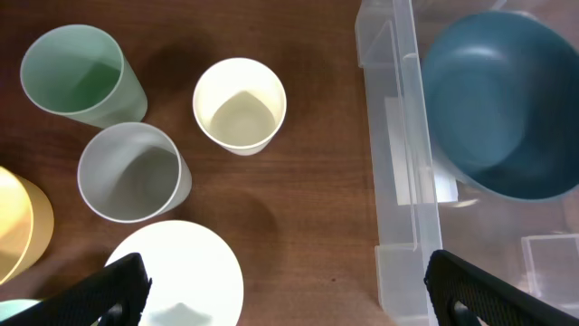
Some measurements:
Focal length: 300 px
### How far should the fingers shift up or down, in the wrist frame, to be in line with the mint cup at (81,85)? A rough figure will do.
up: 15mm

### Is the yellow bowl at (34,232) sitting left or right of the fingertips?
left

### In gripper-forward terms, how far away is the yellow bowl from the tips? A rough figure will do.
123mm

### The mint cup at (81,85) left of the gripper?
yes

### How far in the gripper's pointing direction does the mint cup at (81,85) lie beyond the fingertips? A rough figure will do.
220mm

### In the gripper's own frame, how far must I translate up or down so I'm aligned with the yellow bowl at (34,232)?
down: 87mm

